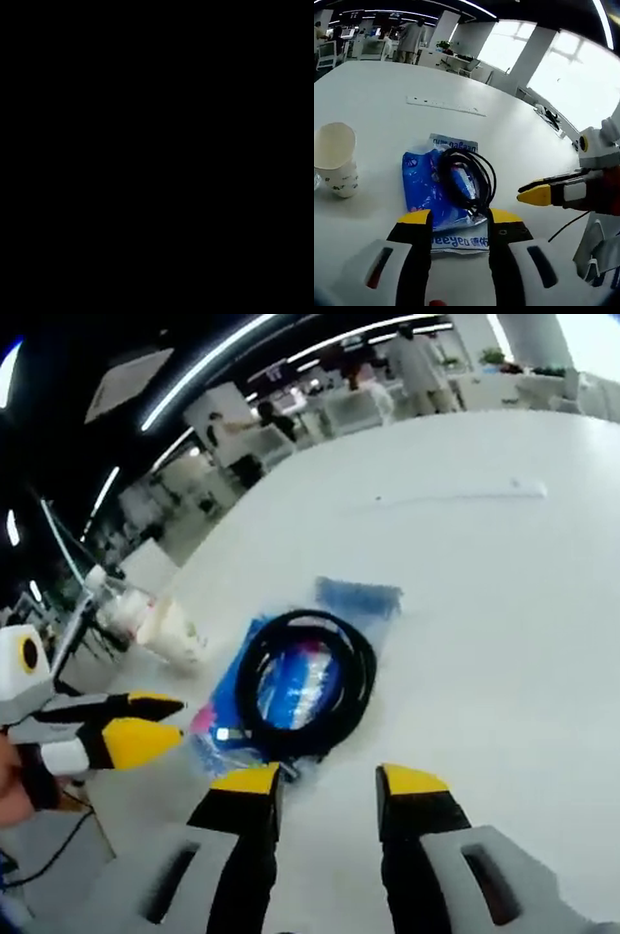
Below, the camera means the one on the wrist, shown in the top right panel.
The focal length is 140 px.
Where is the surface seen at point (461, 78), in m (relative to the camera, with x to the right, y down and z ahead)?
(-0.036, -0.509, 0.823)

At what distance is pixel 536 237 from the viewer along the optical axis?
20.6 centimetres

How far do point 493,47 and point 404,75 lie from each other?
13.332ft

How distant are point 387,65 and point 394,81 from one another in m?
0.309

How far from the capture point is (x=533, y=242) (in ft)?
0.187

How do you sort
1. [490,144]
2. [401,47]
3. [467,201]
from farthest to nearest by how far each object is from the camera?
[401,47] → [490,144] → [467,201]

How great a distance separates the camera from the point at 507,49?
277.8cm

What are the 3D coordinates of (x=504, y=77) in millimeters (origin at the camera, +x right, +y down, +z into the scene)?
(490, -965, 1487)

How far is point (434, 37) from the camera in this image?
12.505 feet

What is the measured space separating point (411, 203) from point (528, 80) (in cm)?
315.0

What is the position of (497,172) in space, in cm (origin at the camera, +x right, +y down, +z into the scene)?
(6.7, 4.4, 29.2)

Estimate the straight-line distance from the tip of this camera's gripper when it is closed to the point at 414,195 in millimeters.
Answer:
66

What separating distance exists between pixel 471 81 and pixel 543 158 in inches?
28.22

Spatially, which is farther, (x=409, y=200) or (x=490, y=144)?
(x=490, y=144)

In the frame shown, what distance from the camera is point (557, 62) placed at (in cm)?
176.4

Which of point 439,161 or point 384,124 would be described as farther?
point 384,124

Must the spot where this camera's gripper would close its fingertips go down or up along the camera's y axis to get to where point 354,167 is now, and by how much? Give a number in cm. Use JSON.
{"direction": "up", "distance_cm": 3.3}

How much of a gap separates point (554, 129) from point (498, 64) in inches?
118.82

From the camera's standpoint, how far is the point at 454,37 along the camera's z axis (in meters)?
4.176

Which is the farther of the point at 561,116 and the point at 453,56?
the point at 453,56

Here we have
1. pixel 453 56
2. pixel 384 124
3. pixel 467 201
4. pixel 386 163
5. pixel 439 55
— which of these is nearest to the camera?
pixel 467 201

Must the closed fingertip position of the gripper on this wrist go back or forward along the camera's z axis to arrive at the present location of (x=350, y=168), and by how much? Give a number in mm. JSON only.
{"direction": "back", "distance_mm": 25}

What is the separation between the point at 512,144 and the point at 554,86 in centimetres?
253.9

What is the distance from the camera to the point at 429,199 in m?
0.160

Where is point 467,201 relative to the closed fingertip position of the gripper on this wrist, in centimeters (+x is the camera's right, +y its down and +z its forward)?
(1.0, 1.3, 4.4)

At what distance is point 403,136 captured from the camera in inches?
9.80

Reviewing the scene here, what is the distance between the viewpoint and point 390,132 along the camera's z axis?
0.785ft
